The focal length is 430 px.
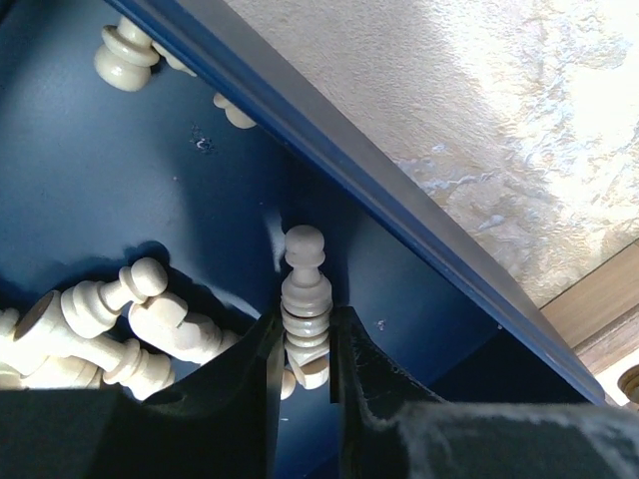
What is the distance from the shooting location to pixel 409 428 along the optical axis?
32 mm

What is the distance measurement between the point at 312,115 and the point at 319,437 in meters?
0.169

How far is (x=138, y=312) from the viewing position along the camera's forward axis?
12.9 centimetres

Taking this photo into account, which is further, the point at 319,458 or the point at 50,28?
the point at 319,458

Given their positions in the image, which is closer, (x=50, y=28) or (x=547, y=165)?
(x=50, y=28)

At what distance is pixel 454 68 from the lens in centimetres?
11.5

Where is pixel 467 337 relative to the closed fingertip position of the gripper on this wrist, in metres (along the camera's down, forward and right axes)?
(0.014, 0.024, 0.062)

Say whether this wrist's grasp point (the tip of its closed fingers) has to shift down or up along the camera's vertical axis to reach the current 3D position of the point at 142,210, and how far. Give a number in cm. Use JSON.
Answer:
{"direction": "up", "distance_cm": 3.5}

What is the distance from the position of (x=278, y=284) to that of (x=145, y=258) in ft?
0.138

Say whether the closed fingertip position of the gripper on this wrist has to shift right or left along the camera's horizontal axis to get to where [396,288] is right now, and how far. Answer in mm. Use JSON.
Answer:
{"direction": "right", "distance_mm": 29}

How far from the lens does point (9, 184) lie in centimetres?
11.3

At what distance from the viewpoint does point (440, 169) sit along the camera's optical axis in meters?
0.131

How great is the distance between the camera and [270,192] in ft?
0.410

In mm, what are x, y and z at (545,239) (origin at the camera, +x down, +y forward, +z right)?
(0, 153, 83)

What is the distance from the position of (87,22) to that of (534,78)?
0.115 meters

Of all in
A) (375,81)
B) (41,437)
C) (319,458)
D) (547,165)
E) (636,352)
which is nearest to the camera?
(41,437)

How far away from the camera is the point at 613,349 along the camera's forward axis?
0.508 feet

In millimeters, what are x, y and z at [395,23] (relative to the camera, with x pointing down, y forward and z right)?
(-54, 107, 19)

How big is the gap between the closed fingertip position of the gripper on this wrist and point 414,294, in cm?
3.8

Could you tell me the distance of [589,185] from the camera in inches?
5.65

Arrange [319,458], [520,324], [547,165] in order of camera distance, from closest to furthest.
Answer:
[520,324] → [547,165] → [319,458]

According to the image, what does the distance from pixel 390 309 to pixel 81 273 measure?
0.103 m

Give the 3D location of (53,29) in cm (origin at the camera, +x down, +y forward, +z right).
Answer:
(-4.6, 9.5, -5.8)

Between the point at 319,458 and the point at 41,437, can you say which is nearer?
the point at 41,437

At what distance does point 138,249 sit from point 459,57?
106 millimetres

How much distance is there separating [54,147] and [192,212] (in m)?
0.037

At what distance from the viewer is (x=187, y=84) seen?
106 millimetres
